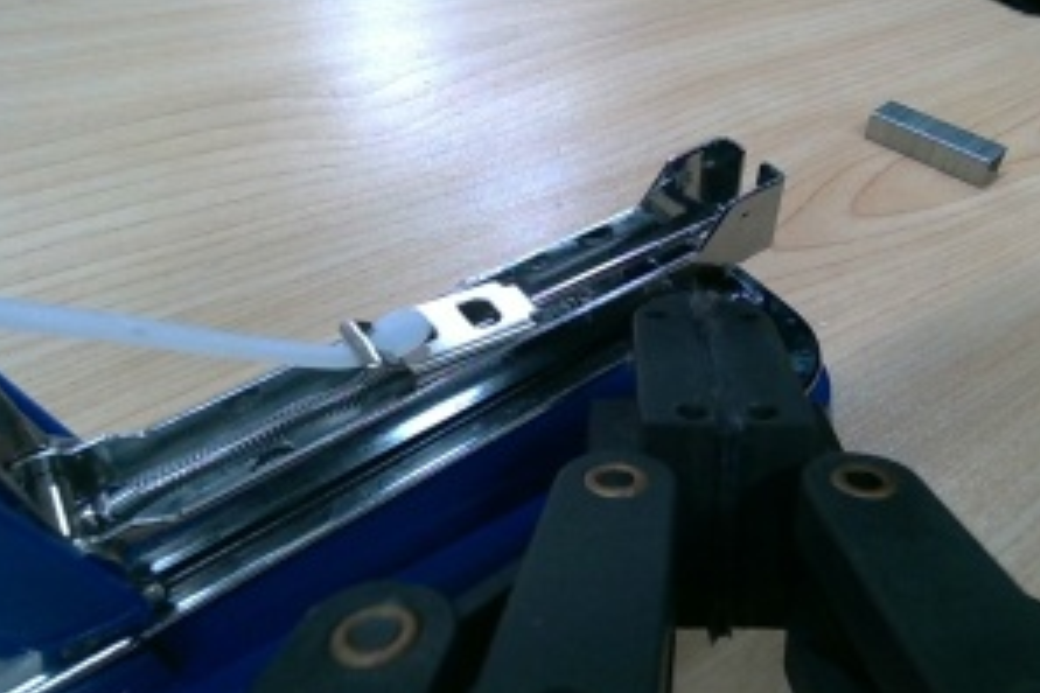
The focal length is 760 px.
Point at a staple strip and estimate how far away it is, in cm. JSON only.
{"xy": [933, 141], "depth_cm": 20.6}
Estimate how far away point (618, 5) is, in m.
0.287
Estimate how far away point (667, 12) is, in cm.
28.4
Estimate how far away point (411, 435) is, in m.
0.083
